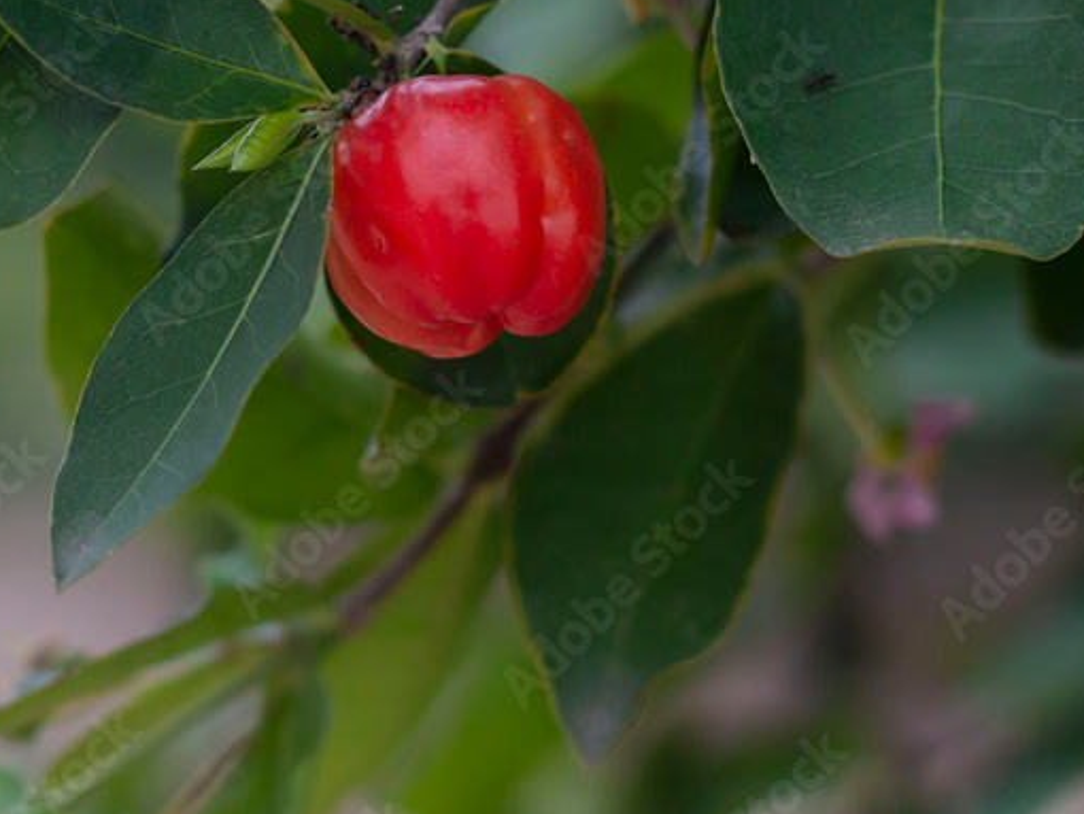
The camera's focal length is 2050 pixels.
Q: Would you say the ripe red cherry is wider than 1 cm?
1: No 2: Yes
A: 2
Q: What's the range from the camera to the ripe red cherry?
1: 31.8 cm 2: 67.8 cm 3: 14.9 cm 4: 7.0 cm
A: 3
